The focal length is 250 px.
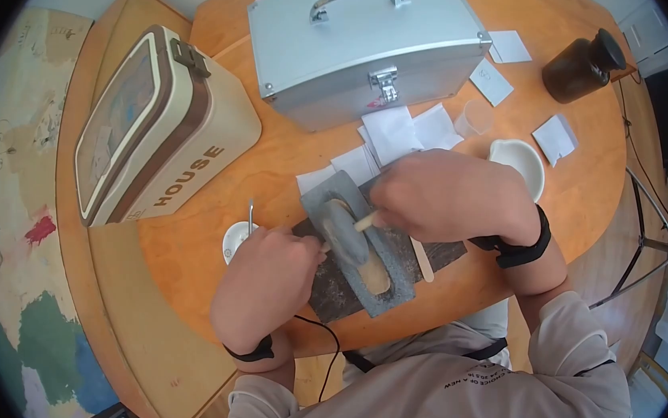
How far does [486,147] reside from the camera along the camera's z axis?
11.59 inches

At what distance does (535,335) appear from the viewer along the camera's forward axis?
0.18m

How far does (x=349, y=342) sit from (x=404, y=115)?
369 millimetres

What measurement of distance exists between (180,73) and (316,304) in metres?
0.34

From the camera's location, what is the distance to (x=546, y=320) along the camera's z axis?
0.545 feet

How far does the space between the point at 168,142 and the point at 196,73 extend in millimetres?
83

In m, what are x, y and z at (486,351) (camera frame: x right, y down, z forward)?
(0.280, 0.264, 0.333)

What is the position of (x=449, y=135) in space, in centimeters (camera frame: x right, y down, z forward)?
(16.1, -10.3, 30.6)

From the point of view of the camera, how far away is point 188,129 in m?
0.23

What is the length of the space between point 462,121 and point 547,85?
0.21 m

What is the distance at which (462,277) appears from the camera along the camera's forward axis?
0.33 meters

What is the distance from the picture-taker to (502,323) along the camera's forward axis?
395 mm

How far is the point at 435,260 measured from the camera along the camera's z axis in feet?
0.97

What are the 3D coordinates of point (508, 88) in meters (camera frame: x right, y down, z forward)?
(0.277, -0.194, 0.284)

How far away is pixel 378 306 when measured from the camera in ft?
0.87

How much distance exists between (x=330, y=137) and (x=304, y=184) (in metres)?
0.08

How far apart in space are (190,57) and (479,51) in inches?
12.10

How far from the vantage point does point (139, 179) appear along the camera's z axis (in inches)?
9.39
